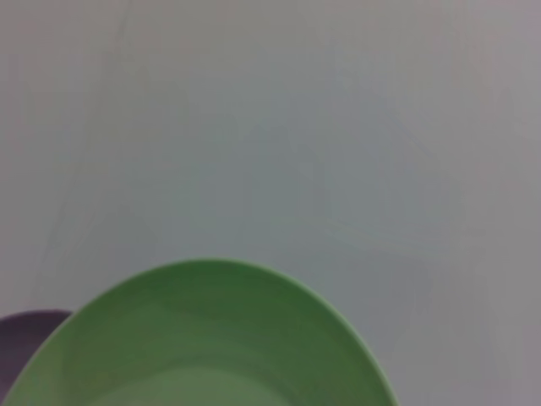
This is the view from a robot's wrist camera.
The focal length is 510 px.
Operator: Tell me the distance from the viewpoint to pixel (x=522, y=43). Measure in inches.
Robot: 23.7 in
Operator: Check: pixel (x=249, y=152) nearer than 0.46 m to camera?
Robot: no
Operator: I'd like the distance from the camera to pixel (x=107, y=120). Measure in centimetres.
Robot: 67.0 cm
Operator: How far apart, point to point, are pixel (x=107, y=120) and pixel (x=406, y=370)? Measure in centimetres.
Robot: 47.0 cm
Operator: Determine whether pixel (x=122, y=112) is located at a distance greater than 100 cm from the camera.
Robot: no
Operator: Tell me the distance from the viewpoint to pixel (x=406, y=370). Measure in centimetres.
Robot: 51.8 cm
